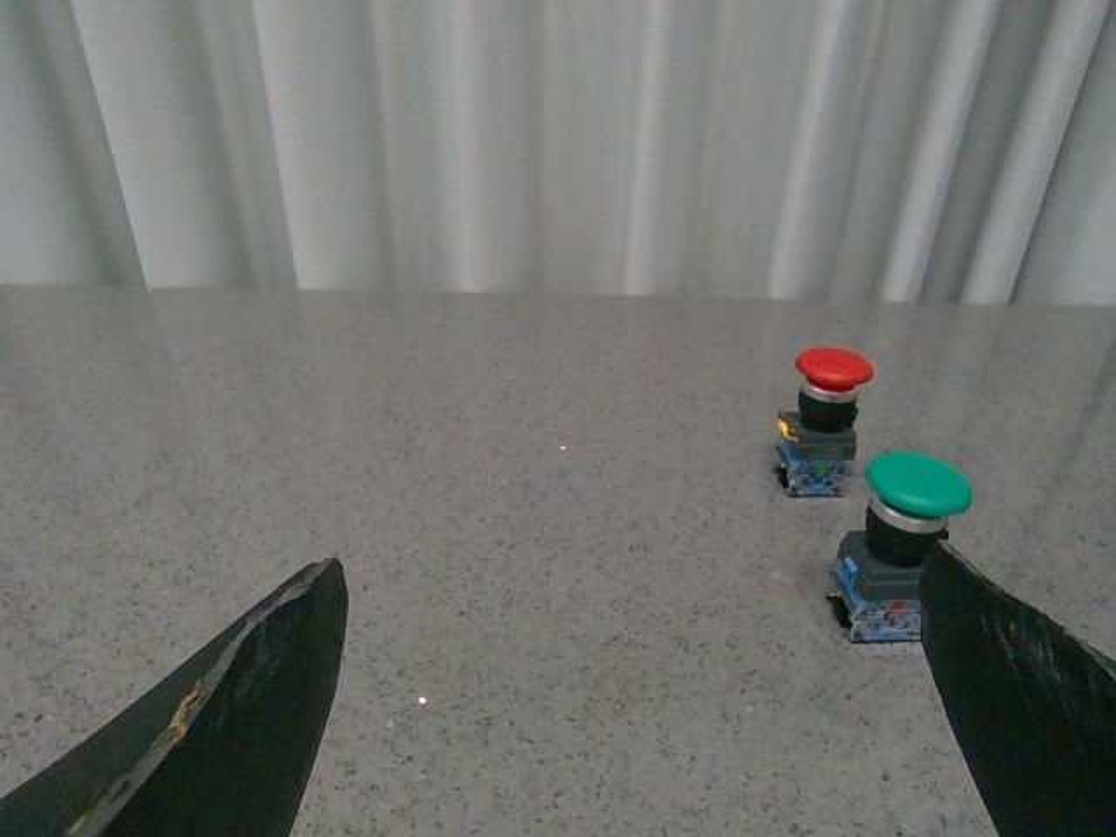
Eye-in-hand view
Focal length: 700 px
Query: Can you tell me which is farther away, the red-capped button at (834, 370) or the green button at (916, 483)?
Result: The more distant is the red-capped button.
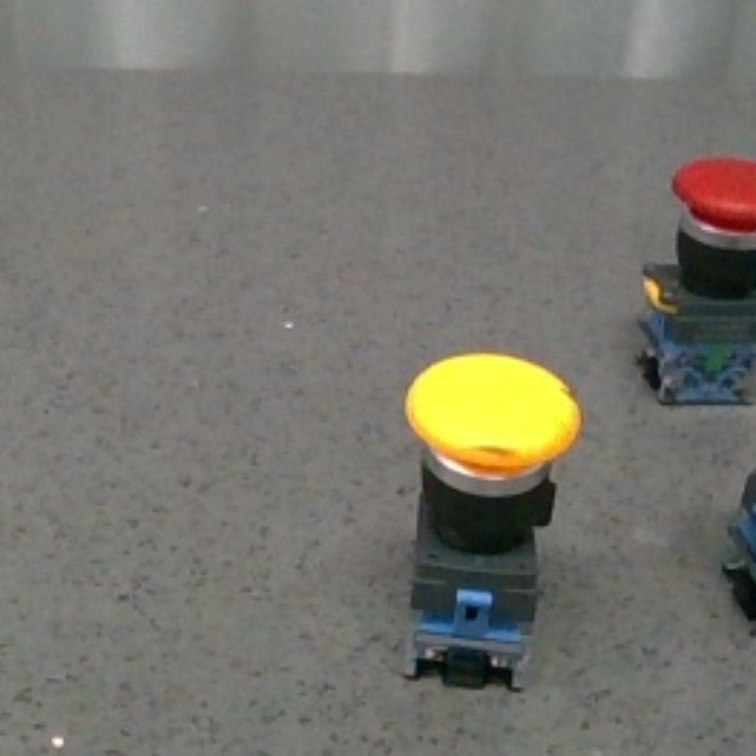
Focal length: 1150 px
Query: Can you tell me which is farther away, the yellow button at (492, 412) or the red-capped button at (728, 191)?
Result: The more distant is the red-capped button.
